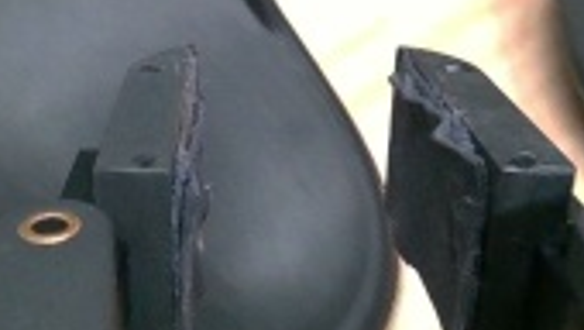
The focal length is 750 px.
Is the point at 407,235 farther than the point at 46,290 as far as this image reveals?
Yes

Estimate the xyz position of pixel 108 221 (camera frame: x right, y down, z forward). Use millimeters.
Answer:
(-18, 6, 74)

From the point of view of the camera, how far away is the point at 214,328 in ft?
0.53

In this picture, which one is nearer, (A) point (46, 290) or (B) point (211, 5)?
(A) point (46, 290)

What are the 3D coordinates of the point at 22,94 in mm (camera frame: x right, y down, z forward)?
(-64, -17, 172)

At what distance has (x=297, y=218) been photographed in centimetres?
17.8

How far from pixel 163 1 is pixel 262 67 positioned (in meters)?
0.03

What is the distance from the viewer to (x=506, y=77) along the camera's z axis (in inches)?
8.87

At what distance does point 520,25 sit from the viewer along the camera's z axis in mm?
236

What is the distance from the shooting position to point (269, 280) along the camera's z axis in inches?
6.72

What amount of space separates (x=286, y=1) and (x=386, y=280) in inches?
3.29

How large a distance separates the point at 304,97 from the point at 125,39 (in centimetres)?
4.8

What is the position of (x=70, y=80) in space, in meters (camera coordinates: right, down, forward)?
(-0.054, -0.021, 0.178)

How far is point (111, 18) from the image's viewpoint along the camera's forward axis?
7.35 inches

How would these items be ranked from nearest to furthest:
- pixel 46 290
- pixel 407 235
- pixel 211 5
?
pixel 46 290
pixel 407 235
pixel 211 5

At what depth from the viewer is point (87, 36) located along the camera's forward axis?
183mm

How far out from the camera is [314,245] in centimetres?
17.7

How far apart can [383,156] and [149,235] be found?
12.8cm

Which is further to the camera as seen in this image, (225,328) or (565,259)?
(225,328)

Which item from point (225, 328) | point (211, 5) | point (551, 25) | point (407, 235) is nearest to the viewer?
point (407, 235)

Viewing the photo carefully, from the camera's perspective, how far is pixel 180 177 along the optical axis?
8.3 centimetres

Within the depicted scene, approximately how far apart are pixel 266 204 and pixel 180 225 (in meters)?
0.10

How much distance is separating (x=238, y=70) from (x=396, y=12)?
0.06 m
